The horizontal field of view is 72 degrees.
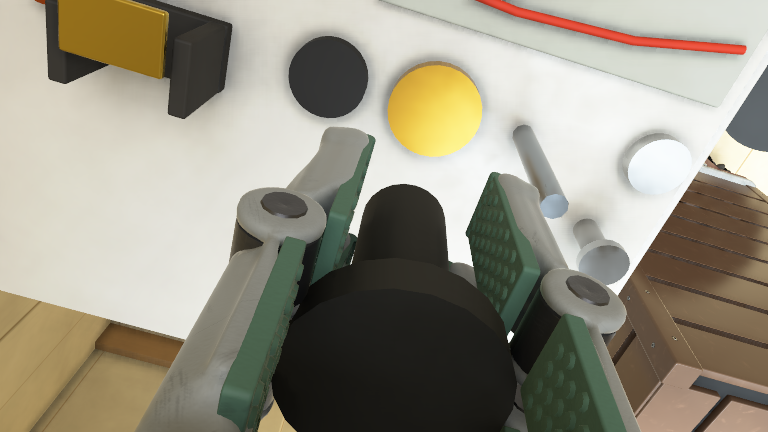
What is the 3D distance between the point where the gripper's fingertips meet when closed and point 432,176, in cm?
28.7

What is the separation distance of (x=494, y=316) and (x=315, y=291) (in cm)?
3.4

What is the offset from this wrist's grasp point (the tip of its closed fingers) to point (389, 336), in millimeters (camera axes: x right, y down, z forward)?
(-4, 9, -39)

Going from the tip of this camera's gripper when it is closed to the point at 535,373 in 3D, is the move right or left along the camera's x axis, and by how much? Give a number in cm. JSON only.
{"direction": "right", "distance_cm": 2.2}

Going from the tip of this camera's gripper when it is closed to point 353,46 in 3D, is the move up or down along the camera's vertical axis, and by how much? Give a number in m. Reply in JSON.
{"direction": "up", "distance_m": 0.132}

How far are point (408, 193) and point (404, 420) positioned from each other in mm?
67

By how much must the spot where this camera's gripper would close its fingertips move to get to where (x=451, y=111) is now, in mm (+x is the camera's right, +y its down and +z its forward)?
(43, -88, 241)

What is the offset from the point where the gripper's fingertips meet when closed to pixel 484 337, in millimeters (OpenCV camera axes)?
(13, 9, -40)

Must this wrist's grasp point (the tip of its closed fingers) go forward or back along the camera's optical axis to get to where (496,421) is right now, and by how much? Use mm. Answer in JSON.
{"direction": "back", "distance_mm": 31}

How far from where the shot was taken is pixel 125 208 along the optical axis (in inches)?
17.90

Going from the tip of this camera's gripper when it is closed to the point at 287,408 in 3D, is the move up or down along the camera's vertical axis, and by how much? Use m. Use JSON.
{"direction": "down", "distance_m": 0.026}

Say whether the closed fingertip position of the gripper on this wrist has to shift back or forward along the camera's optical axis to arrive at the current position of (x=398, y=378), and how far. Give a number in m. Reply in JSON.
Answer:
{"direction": "back", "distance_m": 0.034}

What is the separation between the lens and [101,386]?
154.0 cm

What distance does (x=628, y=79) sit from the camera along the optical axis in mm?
365

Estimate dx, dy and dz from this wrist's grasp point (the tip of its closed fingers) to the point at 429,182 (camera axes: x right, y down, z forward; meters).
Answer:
(0.031, -0.040, 0.284)

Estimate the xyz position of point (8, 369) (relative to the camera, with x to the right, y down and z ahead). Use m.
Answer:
(-0.853, 0.349, 1.193)

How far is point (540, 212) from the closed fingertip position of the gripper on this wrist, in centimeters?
3.6

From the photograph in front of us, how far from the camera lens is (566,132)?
39.1 centimetres

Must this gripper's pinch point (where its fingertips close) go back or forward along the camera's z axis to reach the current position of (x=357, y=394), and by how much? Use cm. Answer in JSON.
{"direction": "back", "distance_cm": 3.2}

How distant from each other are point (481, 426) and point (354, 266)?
0.136ft
